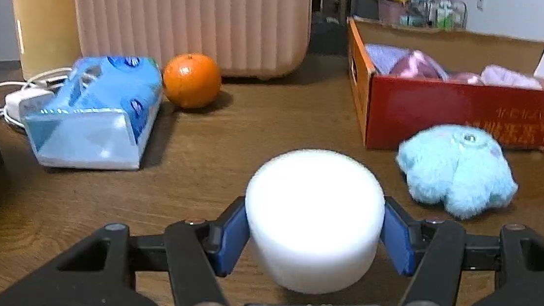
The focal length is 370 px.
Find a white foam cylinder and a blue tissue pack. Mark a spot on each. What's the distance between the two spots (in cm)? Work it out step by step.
White foam cylinder: at (313, 205), depth ~ 13.1 cm
Blue tissue pack: at (92, 111), depth ~ 24.2 cm
Gap in the image plane ~ 17.4 cm
Depth gap = 24.2 - 13.1 = 11.1 cm
Total distance = sqrt(gap in the image plane**2 + depth gap**2) = sqrt(17.4**2 + 11.1**2) = 20.6 cm
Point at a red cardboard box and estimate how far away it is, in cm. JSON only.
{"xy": [466, 115], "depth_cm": 30.1}
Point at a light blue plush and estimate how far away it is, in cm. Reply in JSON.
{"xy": [457, 174], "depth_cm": 24.3}
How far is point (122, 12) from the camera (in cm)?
38.4
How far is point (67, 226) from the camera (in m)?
0.203
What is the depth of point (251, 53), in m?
0.420
